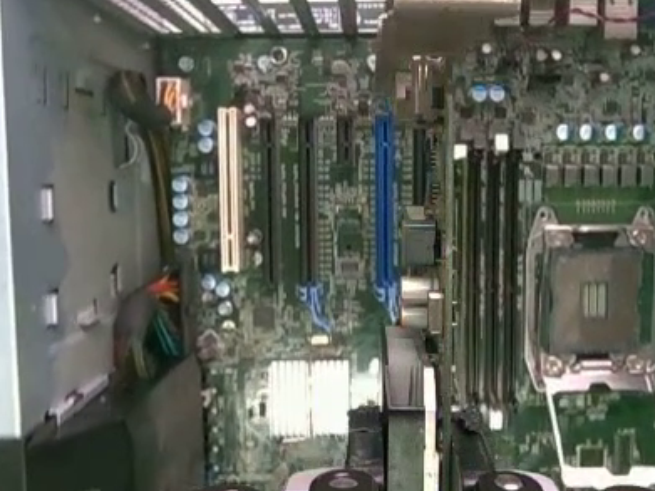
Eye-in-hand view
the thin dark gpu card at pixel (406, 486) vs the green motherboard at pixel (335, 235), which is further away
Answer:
the green motherboard
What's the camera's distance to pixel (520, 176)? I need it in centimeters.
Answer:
35.1 cm
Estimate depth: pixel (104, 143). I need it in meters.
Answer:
0.299 m
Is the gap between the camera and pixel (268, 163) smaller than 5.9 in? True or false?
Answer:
false
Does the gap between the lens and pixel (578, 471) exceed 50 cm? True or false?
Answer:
false
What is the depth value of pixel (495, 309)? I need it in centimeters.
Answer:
35.8 cm
